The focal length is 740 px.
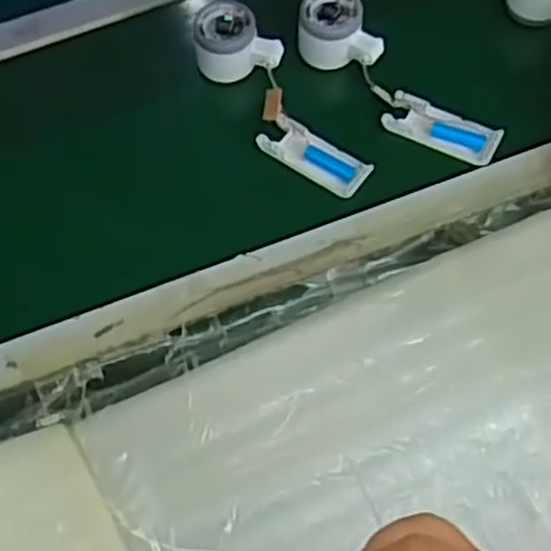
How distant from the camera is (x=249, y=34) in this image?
0.71m

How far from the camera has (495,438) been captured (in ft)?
1.89

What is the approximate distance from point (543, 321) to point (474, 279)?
0.211 feet

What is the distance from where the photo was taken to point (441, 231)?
65.5 cm

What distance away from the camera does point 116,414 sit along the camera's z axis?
58.2 cm

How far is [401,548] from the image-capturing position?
295 mm

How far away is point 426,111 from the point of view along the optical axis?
70.6 cm

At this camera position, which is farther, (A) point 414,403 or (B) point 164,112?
(B) point 164,112

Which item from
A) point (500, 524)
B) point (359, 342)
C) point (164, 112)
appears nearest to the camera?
point (500, 524)

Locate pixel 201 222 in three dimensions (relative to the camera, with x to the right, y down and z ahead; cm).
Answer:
(-7.9, -5.6, 79.3)

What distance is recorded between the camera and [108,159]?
78.2cm

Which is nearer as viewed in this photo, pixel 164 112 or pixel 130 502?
pixel 130 502

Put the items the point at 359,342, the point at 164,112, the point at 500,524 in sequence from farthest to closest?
the point at 164,112, the point at 359,342, the point at 500,524

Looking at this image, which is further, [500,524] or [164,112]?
[164,112]

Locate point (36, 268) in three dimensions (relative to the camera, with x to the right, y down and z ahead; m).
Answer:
(-0.254, -0.008, 0.776)

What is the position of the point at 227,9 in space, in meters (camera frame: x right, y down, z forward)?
(-0.046, -0.249, 0.709)

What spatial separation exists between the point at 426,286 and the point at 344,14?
27.3 cm

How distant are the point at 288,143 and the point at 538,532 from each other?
39.1 centimetres

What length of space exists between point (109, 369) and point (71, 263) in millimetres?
221

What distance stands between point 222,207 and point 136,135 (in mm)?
118

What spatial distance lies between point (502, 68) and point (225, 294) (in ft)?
1.24

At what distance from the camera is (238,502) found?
0.56 meters

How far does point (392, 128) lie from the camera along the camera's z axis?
697mm
